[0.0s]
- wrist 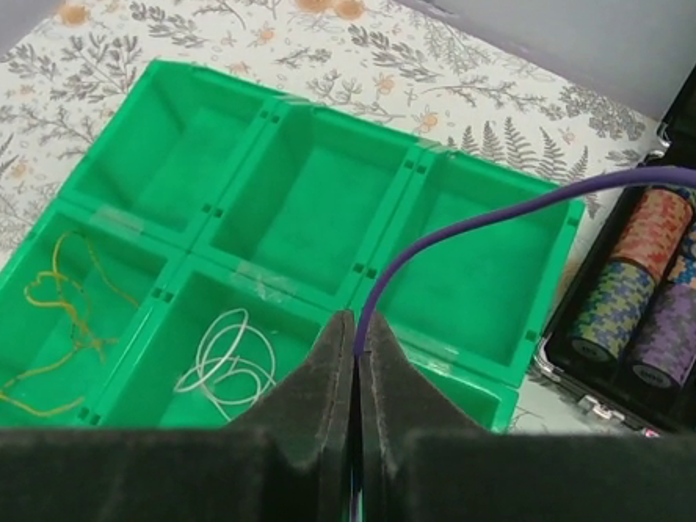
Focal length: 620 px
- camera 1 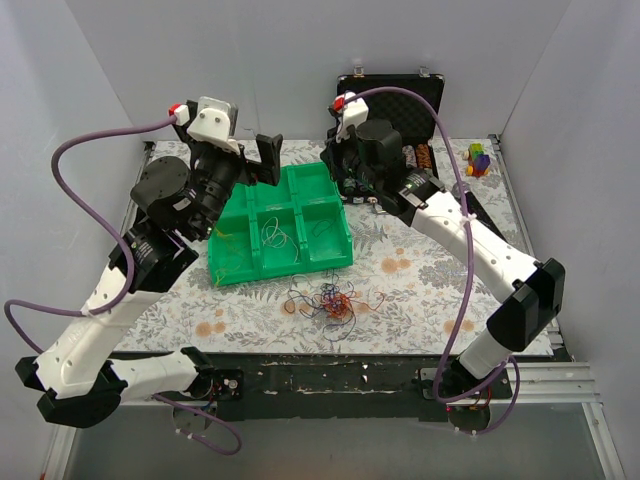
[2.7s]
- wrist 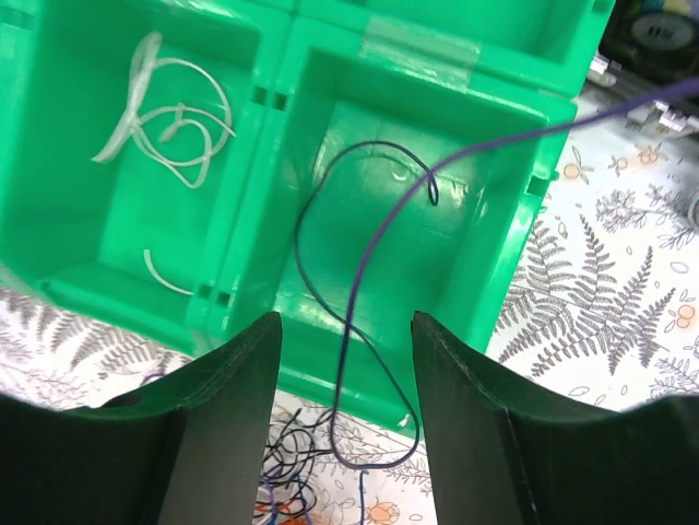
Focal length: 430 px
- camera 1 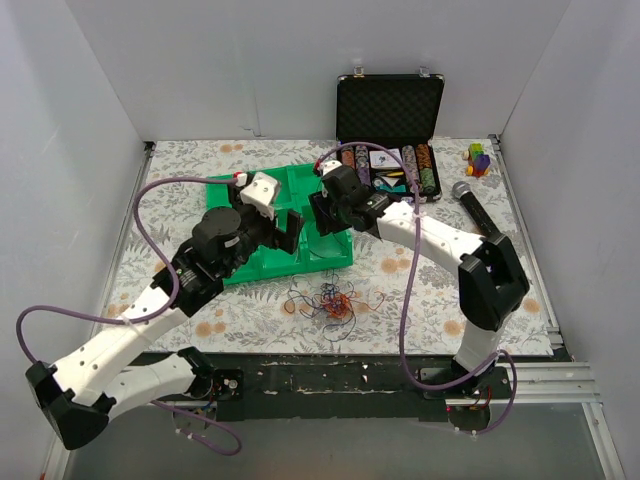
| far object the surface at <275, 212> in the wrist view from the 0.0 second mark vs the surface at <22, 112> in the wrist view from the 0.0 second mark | surface at <22, 112> in the wrist view from the 0.0 second mark |
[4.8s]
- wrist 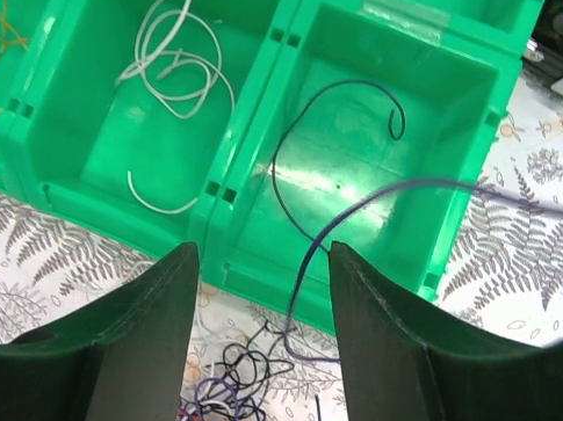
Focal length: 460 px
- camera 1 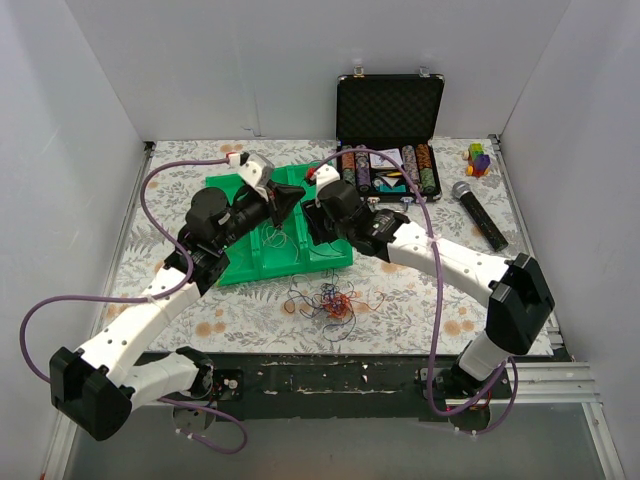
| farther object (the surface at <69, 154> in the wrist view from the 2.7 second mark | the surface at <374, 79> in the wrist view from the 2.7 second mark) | surface at <69, 154> in the wrist view from the 2.7 second mark |
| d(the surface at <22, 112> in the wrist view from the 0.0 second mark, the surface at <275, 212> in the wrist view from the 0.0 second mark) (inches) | 11.5 |
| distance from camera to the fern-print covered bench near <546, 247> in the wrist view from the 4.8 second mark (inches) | 12.3 |
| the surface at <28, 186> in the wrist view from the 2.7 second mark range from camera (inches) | 8.2 |
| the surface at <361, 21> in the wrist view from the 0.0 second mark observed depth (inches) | 24.1 |
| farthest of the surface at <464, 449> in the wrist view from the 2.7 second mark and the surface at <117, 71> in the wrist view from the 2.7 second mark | surface at <117, 71> in the wrist view from the 2.7 second mark |
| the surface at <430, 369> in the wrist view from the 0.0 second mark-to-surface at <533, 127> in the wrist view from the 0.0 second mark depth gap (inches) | 6.2 |
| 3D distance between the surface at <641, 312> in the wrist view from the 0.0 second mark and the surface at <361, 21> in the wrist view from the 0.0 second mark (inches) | 15.2 |
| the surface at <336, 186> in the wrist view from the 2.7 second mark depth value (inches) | 10.1 |
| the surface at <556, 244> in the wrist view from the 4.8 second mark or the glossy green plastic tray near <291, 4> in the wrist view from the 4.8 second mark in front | glossy green plastic tray near <291, 4> in the wrist view from the 4.8 second mark |
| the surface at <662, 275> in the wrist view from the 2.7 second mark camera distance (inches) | 9.7 |
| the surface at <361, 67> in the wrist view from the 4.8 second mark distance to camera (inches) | 11.8 |
